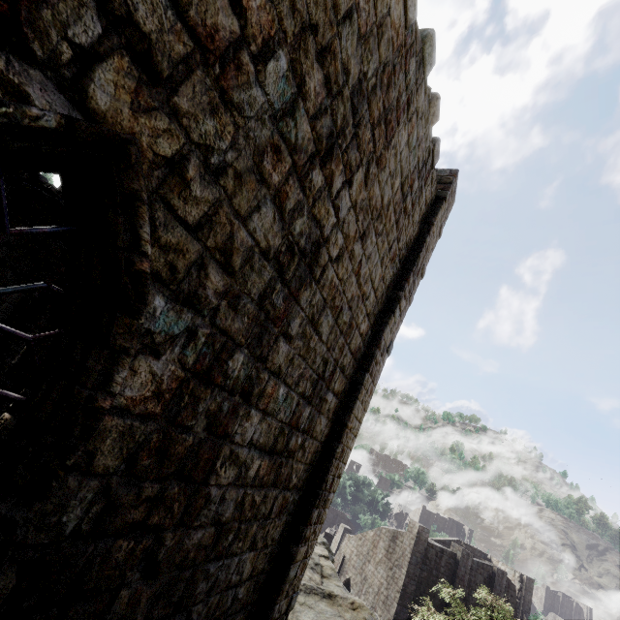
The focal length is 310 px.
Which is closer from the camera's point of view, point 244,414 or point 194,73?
point 194,73

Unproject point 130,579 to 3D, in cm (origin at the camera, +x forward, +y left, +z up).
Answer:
(287, 166, -250)

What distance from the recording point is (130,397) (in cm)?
242

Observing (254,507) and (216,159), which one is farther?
(254,507)

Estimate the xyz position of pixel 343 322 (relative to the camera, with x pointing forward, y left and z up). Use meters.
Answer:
(5.83, -0.63, -0.23)

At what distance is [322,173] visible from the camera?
3893 mm

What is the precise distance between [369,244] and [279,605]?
6.99 metres

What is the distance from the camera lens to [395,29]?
443 centimetres

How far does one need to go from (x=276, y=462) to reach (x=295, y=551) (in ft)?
7.93

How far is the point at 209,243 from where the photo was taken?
269 centimetres

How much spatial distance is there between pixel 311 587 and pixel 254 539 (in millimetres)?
5921

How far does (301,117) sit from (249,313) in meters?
2.14

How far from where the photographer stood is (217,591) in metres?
4.28

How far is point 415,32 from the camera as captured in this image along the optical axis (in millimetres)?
5004

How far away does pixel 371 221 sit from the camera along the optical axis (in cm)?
568

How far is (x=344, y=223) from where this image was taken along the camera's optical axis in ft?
15.8

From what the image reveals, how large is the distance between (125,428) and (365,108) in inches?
188

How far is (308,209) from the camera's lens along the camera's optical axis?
386 cm

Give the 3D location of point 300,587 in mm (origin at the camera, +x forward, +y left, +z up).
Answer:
(8648, 257, -7743)

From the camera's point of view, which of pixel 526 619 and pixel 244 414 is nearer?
pixel 244 414

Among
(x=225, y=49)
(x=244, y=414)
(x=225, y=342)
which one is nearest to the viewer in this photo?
(x=225, y=49)

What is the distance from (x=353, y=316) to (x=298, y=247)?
2678mm

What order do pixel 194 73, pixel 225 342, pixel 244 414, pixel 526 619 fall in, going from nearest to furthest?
pixel 194 73 → pixel 225 342 → pixel 244 414 → pixel 526 619
